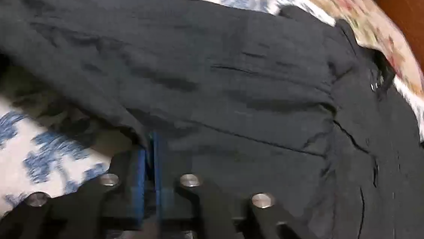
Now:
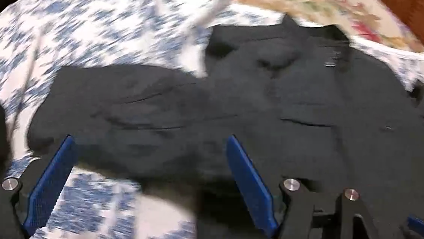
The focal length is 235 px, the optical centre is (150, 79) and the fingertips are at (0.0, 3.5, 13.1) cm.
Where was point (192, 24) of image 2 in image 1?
out of view
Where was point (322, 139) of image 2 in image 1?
[366, 166]
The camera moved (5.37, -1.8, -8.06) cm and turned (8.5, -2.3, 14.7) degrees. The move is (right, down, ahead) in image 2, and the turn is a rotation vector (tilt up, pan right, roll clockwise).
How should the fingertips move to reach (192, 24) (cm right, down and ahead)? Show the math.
Match in image 1: out of view, so can't triangulate
Depth by eye ≈ 34.0 cm
Right of the camera ≈ 6.3 cm
Down from the camera ≈ -8.2 cm
Offset = (right, down, depth) - fingertips = (6.3, -8.2, 34.0) - (0.0, 3.5, 13.1) = (6.3, -11.7, 20.9) cm
Between the fingers? no
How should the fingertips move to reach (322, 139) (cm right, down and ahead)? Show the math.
Match in image 1: (366, 166)
Lens distortion: too large to triangulate
Depth by eye ≈ 21.4 cm
Right of the camera ≈ 20.3 cm
Down from the camera ≈ 7.1 cm
Offset = (right, down, depth) - fingertips = (20.3, 7.1, 21.4) - (0.0, 3.5, 13.1) = (20.3, 3.6, 8.3) cm
Between the fingers? no
